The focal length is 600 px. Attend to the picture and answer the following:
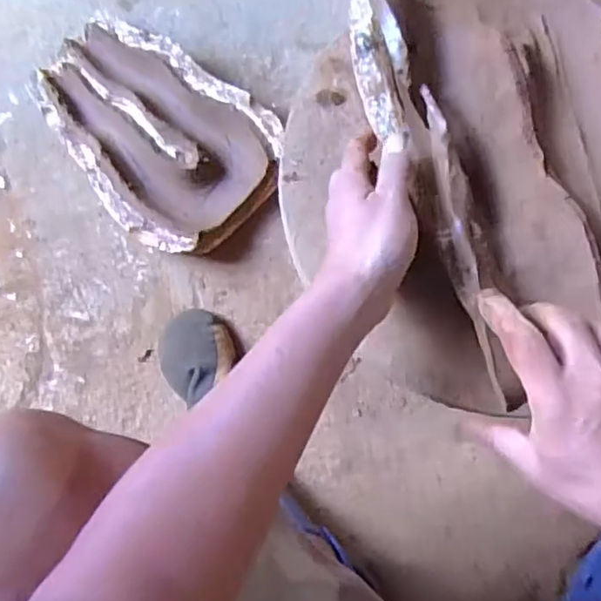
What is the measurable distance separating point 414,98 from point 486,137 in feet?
0.218

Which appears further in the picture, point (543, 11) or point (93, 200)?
point (93, 200)

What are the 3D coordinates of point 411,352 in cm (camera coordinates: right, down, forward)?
(9.2, 4.3, 50.2)

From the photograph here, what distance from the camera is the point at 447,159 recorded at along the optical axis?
1.471ft

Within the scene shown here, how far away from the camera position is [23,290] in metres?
0.801

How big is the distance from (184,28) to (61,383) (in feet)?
1.715

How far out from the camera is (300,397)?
0.364 metres

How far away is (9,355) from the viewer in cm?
78.8

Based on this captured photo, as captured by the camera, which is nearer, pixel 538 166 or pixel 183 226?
pixel 538 166

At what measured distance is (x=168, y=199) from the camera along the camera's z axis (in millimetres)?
778

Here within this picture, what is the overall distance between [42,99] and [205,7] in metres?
0.262

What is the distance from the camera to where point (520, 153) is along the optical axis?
0.467m

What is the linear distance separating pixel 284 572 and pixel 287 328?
188 mm

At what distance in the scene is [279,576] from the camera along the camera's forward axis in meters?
0.429

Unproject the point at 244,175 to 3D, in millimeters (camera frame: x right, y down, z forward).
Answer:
(-73, -163, 780)

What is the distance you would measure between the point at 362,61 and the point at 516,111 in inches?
4.88

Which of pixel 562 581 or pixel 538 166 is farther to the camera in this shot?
pixel 562 581

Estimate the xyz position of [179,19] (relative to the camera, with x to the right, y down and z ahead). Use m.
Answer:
(-0.173, -0.403, 0.853)

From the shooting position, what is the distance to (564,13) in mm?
496

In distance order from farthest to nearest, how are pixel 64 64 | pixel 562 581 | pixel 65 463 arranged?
pixel 64 64 > pixel 562 581 > pixel 65 463

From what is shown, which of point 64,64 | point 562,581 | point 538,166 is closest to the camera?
point 538,166

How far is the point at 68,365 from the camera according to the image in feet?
2.582

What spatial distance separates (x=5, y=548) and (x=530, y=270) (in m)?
0.387
